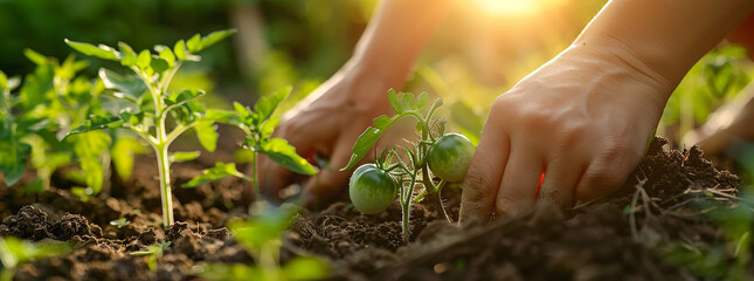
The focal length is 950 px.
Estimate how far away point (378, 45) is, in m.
0.846
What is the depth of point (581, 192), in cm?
57.7
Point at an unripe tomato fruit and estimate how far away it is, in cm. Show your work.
Position in the image: (372, 189)
Edge pixels: (357, 168), (386, 207)
Span in pixels = sqrt((386 - 357)**2 + (207 - 168)**2) = 49 px
Real span ~ 3.1 cm
Depth = focal length * real span / span in pixels = 950 * 3.1 / 49 = 60.1 cm
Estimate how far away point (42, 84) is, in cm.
78.7
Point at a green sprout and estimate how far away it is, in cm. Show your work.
Position in the image: (157, 101)
Edge pixels: (122, 42), (173, 220)
Span in pixels = sqrt((173 - 122)**2 + (220 - 42)**2) = 185 px
Real span ~ 13.5 cm
Depth = focal length * real span / span in pixels = 950 * 13.5 / 185 = 69.3 cm
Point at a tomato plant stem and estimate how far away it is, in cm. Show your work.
Position in the image: (165, 185)
Edge pixels: (163, 144), (168, 226)
Span in pixels = sqrt((168 - 163)**2 + (226 - 144)**2) = 82 px
Real span ~ 6.1 cm
Depth = focal length * real span / span in pixels = 950 * 6.1 / 82 = 70.7 cm
